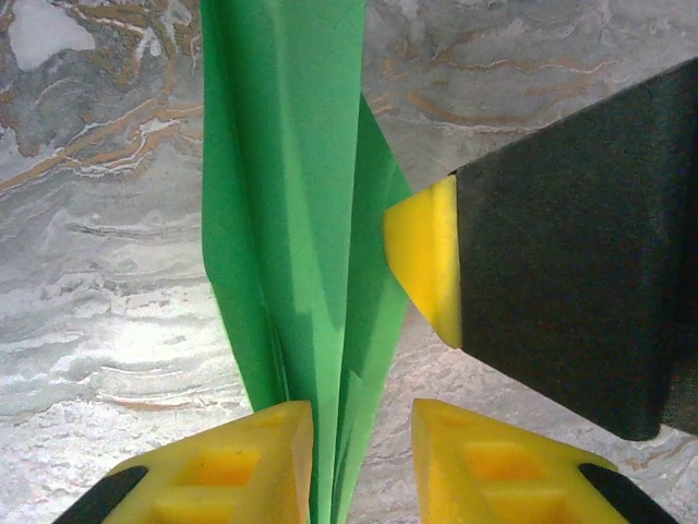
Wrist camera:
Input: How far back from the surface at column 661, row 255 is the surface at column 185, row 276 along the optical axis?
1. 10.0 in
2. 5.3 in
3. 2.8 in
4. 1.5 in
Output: 3.
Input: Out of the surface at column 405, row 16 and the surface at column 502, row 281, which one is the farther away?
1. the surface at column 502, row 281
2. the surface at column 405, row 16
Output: 2.
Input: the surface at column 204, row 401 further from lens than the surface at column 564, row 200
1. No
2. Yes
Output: 2.
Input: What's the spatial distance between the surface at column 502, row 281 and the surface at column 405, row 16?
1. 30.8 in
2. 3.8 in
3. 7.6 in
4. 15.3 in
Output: 2.
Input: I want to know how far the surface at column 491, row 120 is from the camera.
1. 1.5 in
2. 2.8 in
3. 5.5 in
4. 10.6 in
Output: 3.
